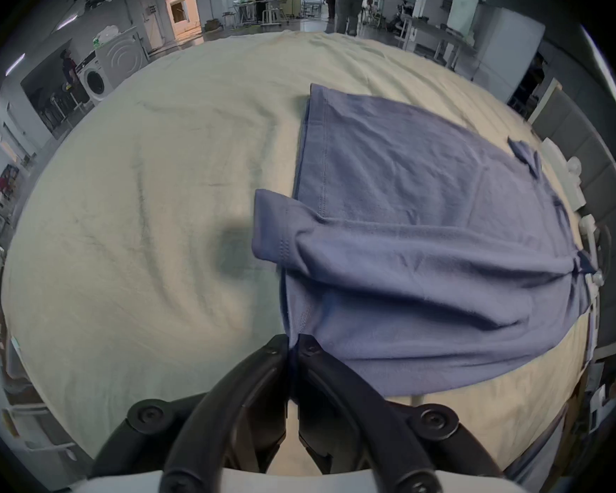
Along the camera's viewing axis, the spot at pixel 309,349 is 0.08m out.
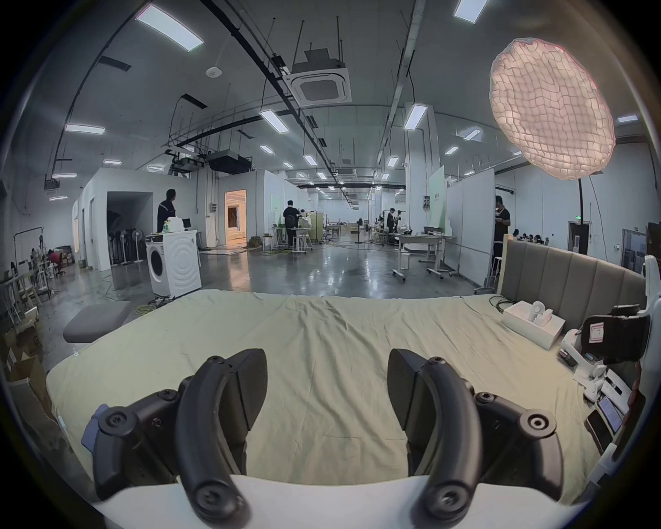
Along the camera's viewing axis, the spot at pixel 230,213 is 7.03m out.
